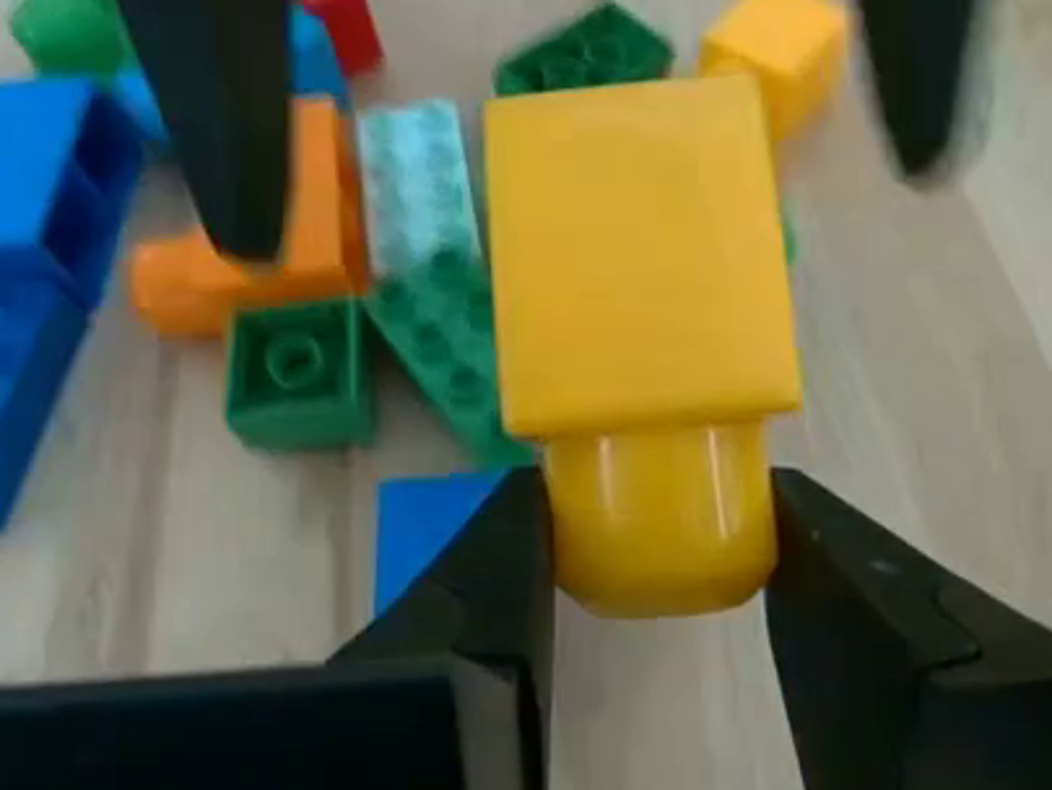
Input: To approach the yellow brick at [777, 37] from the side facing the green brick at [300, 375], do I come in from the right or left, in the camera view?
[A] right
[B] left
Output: [B]
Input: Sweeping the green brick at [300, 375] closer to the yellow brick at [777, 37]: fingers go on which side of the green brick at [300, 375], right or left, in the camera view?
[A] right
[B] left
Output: [B]
